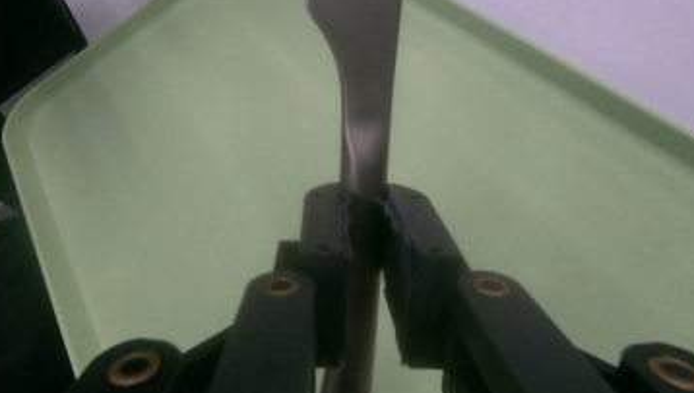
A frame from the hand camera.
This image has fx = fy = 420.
Quick one: depth of the spot at pixel (473, 26)? [millimetres] Number only.
=> 223
Hey, which is nearer the camera, the spot at pixel (45, 250) or the spot at pixel (316, 12)?
=> spot at pixel (316, 12)
For this image, determine the depth of the spot at pixel (551, 43). [millimetres] Number only.
=> 220
Kindly provide the distance between the spot at pixel (45, 250) and the spot at pixel (425, 268). [millimetres] Number only.
=> 245
